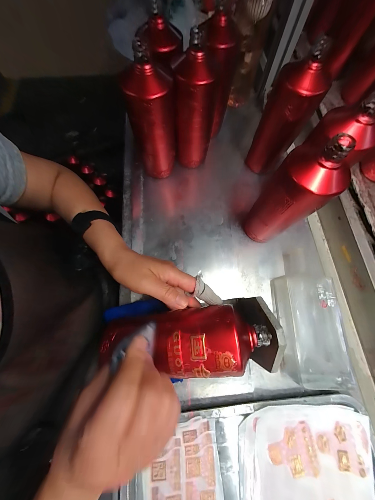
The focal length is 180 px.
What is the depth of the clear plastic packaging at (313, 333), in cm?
30.1
